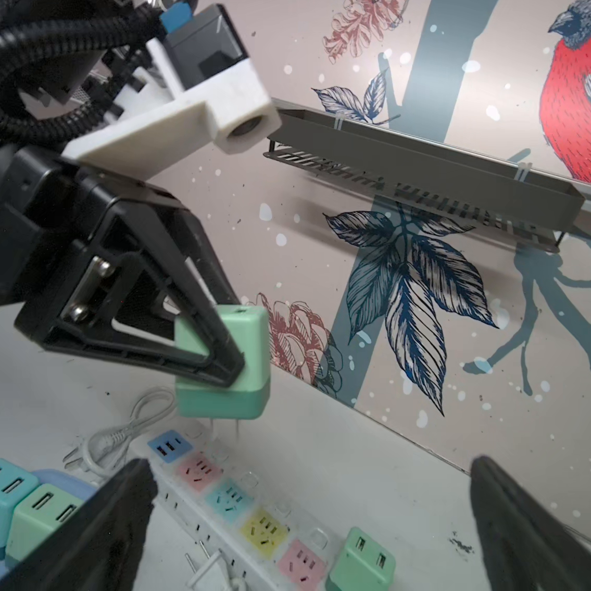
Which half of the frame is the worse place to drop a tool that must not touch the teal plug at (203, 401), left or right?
left
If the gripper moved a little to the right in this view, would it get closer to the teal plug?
no
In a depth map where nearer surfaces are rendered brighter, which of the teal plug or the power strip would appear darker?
the power strip
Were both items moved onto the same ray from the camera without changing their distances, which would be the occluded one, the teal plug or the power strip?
the power strip
